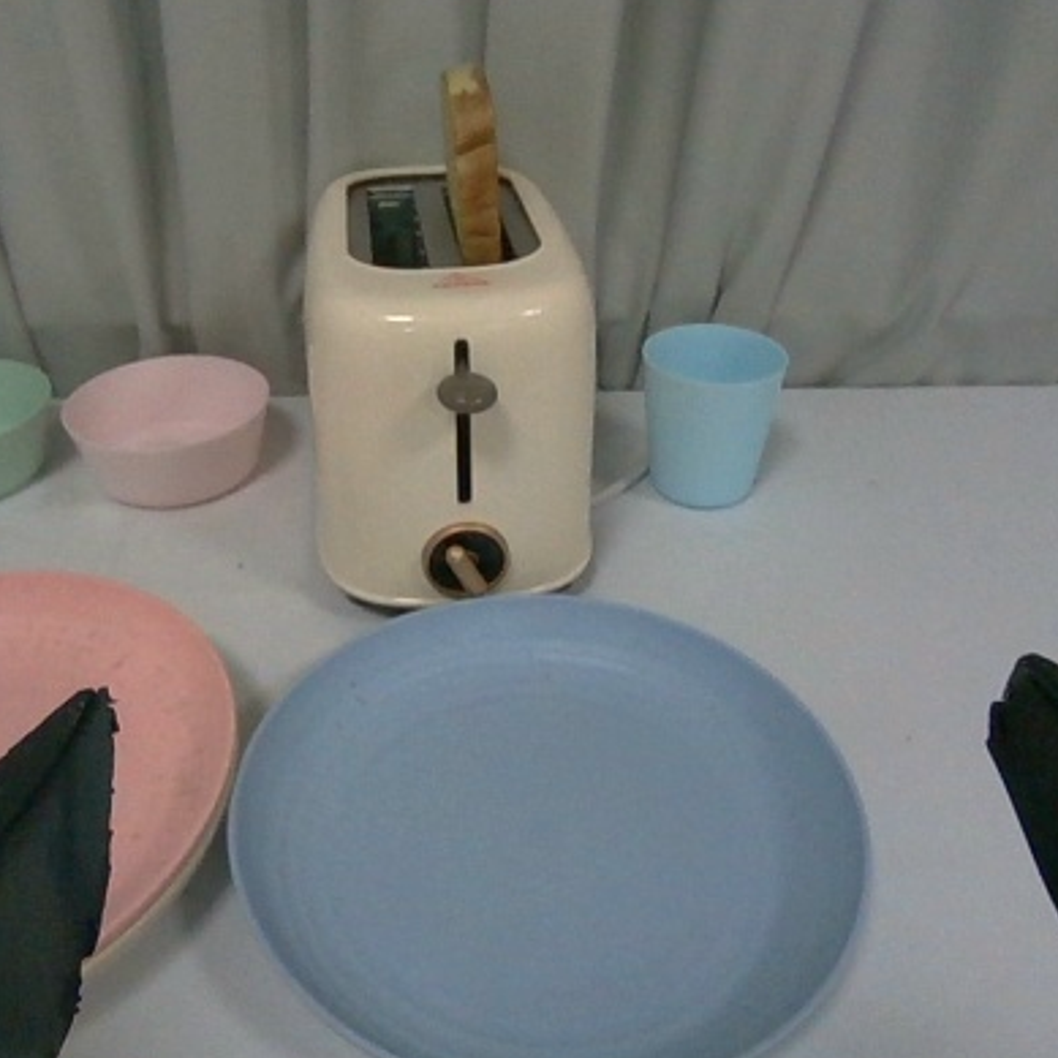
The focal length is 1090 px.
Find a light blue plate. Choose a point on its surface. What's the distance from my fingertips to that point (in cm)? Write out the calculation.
Where the fingertips would meet: at (507, 696), depth ≈ 10.0 cm
Light blue plate: at (550, 847), depth ≈ 39.8 cm
Forward = object depth - fingertip depth = 39.8 - 10.0 = 29.8 cm
Right of the fingertips ≈ 3.9 cm
Down from the fingertips ≈ 12.3 cm
Distance = √(forward² + right² + down²) = √(29.8² + 3.9² + 12.3²) = 32.5 cm
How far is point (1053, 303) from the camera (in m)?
0.671
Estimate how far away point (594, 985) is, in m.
0.351
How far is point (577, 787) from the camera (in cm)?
42.1
